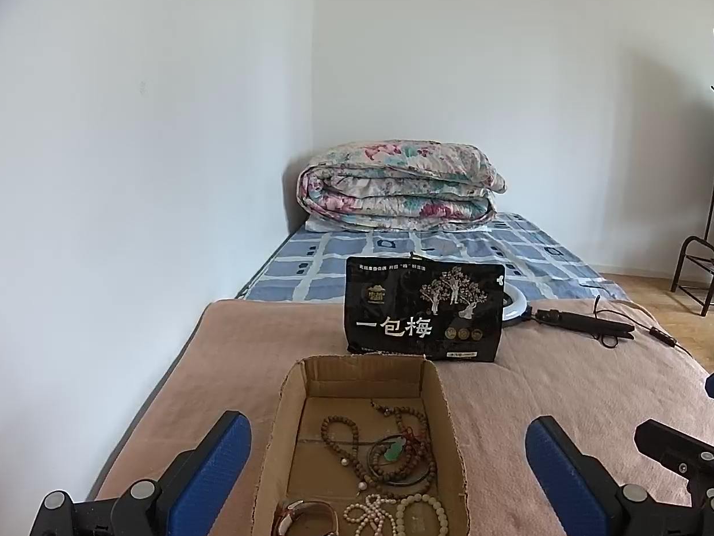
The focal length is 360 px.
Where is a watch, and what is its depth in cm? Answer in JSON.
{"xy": [289, 512], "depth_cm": 28.2}
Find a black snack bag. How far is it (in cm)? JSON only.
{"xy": [407, 306], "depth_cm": 52.3}
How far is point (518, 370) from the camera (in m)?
0.515
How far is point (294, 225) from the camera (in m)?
1.319
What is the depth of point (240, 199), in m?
0.784
